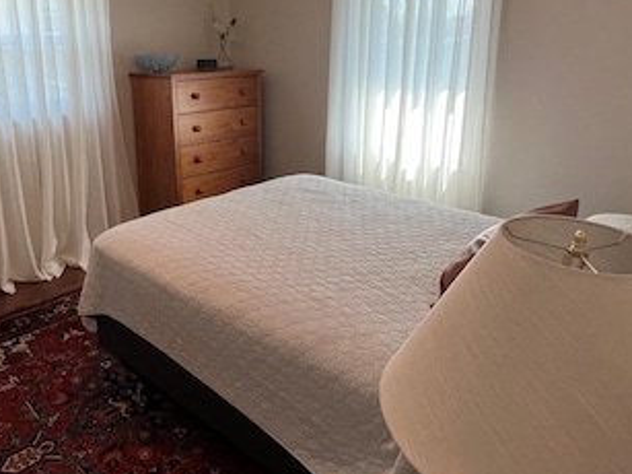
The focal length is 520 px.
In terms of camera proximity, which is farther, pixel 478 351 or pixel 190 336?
pixel 190 336

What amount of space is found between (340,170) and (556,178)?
4.53 ft

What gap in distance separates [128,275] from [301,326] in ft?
2.74

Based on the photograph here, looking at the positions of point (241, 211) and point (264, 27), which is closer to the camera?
point (241, 211)

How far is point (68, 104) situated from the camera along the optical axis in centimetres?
322

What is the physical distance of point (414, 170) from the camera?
3.44 m

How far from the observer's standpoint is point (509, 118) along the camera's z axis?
3080 millimetres

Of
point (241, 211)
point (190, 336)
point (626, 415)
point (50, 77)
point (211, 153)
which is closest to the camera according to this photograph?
point (626, 415)

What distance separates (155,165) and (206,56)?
1.11 m

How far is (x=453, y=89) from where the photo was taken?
3145mm

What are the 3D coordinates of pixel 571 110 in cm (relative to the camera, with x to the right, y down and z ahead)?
(132, -69, 288)

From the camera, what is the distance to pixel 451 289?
0.72m

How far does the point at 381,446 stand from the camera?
4.79ft

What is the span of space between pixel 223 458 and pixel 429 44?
8.25 ft

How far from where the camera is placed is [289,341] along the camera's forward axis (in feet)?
5.36

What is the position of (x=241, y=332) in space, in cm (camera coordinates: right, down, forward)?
(-26, 30, 172)

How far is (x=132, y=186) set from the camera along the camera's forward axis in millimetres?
3801

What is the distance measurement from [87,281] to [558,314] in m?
2.11

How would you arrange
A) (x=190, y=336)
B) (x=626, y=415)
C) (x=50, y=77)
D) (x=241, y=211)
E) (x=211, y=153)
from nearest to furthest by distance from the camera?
1. (x=626, y=415)
2. (x=190, y=336)
3. (x=241, y=211)
4. (x=50, y=77)
5. (x=211, y=153)

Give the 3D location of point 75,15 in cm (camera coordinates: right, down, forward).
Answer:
(-158, -145, 306)

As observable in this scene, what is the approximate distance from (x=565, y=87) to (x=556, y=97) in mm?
65

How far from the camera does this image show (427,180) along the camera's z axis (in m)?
3.41

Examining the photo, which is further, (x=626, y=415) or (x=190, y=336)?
(x=190, y=336)
